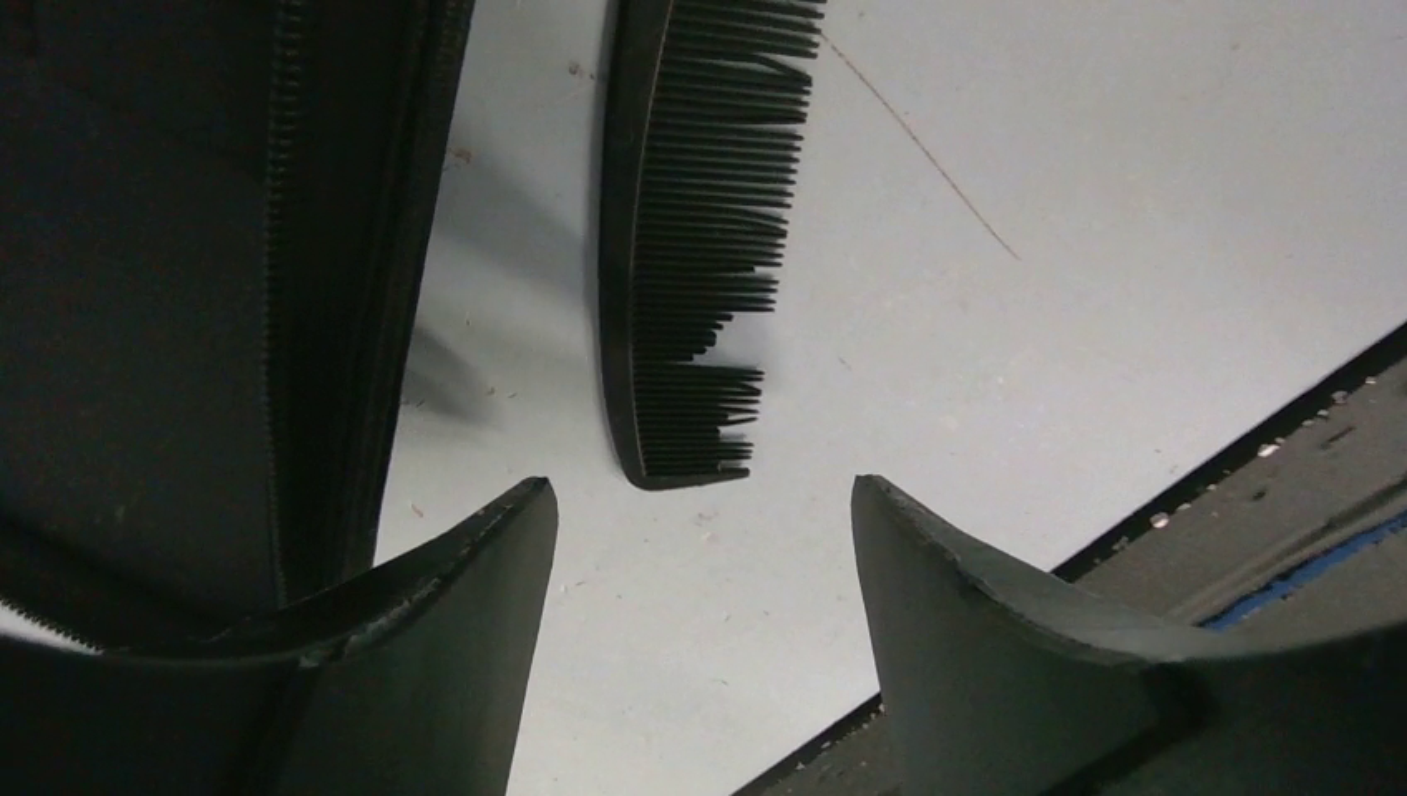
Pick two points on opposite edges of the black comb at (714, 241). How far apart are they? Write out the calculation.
True span: about 3.6 cm
Edge pixels: (601, 228), (782, 250)
Apparent span = sqrt((782 - 601)^2 + (250 - 228)^2) = 182 px
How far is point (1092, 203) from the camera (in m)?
0.145
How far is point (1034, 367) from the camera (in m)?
0.168
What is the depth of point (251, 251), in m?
0.101
